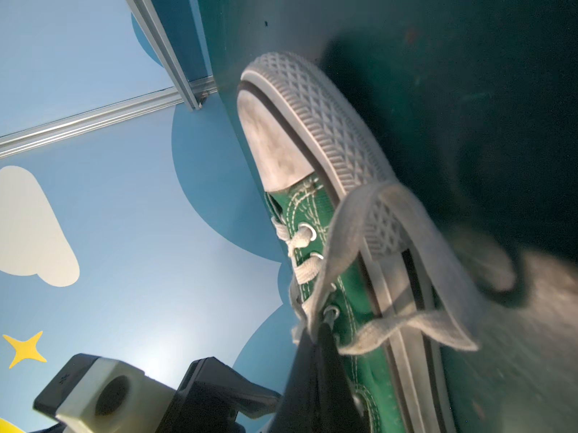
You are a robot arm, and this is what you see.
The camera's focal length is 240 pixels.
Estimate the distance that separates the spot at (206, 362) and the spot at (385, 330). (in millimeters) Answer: About 170 mm apart.
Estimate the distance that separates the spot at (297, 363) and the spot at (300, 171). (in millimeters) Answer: About 59 mm apart.
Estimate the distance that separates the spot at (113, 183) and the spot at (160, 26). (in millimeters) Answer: About 481 mm apart.
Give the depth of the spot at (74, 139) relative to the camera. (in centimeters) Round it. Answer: Approximately 69 cm.
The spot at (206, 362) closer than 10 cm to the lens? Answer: no
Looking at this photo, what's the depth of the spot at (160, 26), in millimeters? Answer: 371 mm, roughly.
